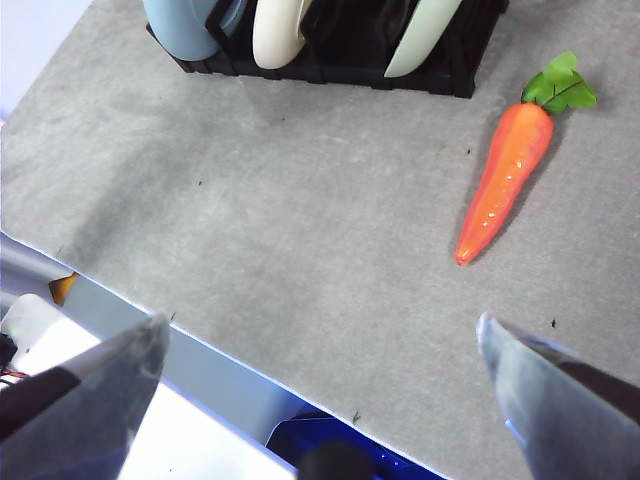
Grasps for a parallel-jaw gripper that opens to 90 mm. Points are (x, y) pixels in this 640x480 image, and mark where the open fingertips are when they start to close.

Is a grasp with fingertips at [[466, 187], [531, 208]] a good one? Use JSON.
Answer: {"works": true}

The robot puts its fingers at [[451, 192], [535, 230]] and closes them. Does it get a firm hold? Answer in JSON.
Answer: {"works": true}

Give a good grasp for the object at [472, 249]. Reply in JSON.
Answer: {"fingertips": [[467, 184], [530, 205]]}

